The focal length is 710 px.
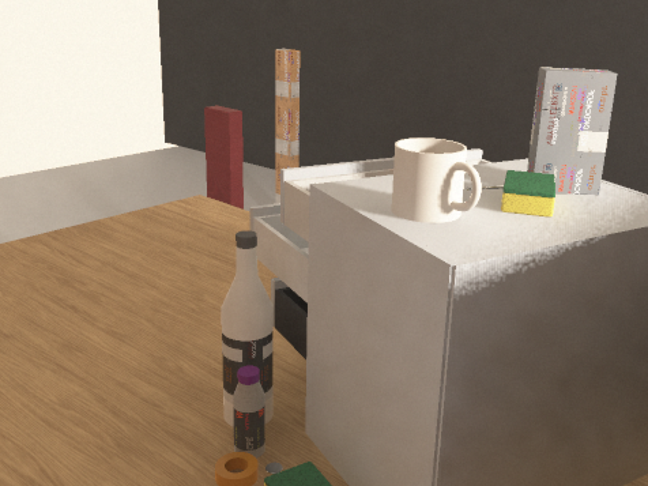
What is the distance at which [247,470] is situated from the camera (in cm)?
98.1

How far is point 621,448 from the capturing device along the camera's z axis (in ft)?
3.11

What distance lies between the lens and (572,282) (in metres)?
0.79

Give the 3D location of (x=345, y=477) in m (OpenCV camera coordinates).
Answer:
(0.030, 0.321, 0.988)

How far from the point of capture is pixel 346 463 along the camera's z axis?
977 mm

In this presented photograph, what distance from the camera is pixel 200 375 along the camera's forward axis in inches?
48.90

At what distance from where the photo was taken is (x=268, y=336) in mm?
1065

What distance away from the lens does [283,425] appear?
1.11 metres

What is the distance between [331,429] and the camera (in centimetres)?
100.5

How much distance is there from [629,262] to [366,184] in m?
0.35

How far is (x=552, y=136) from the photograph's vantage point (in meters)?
0.91

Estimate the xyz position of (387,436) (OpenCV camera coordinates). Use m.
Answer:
(0.077, 0.233, 0.863)

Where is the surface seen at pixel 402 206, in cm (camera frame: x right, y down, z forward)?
(9.2, -4.3, 82.4)
